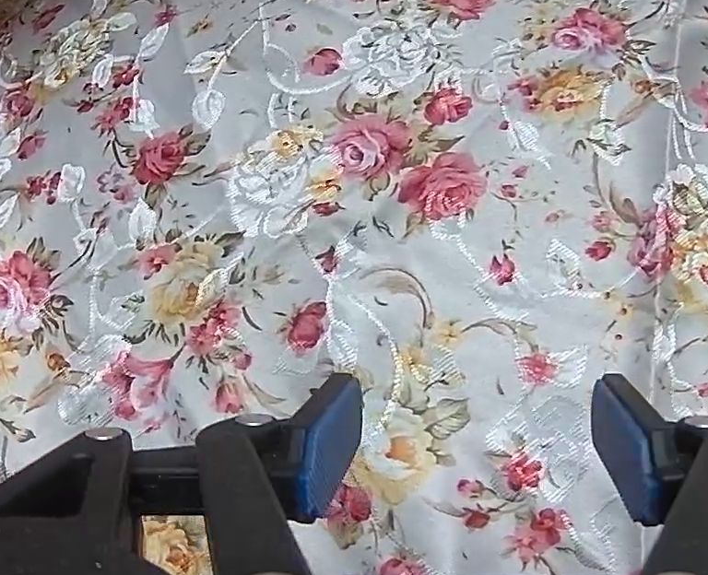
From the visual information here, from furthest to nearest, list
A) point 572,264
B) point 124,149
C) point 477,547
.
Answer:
point 124,149
point 572,264
point 477,547

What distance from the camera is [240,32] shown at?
0.865 feet

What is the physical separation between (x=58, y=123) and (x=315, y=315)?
14.6cm

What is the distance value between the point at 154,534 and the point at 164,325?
68 millimetres

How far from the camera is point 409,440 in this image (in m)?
0.198

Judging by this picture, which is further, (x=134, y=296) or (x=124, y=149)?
(x=124, y=149)

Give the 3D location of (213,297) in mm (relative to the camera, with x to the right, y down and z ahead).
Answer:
(-46, 4, 223)

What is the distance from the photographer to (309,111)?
24.6 cm

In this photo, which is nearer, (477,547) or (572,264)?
(477,547)

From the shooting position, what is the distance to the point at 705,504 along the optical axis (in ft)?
0.237

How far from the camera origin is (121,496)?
0.278ft

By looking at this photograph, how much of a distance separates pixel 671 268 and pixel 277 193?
0.440 ft

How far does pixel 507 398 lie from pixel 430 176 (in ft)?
0.256

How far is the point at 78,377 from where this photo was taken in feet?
0.735

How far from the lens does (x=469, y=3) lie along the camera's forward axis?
0.252m

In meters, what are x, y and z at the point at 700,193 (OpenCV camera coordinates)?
(0.116, -0.031, 0.209)

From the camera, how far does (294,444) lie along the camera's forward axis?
109mm

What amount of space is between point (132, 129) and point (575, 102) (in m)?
0.170

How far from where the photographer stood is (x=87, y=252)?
241 mm

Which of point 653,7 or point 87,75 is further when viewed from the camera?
point 87,75

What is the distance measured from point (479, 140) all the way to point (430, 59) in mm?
41

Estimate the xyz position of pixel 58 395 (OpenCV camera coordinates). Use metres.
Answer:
(-0.104, 0.039, 0.223)

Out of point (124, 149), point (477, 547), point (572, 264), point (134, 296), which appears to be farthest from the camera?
point (124, 149)
